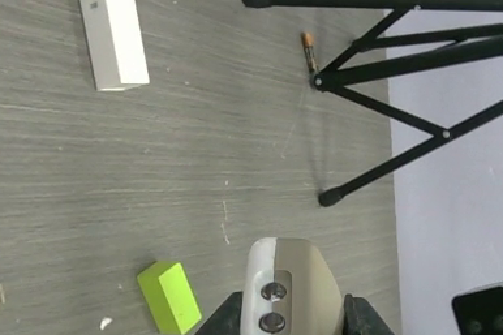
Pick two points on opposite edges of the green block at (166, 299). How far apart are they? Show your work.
Real size ≈ 3.2 cm
Opposite edges: (149, 306), (190, 290)
Size in the image = √((190 − 149)² + (306 − 290)²) = 44 px
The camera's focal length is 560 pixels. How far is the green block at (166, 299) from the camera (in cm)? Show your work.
Distance = focal length × real size / size in the image = 560 × 3.2 / 44 = 40.7 cm
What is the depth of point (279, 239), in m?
0.12
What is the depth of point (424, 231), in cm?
82.3
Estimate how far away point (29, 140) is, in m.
0.34
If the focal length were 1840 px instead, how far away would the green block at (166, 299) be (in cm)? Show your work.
Distance = focal length × real size / size in the image = 1840 × 3.2 / 44 = 133.8 cm
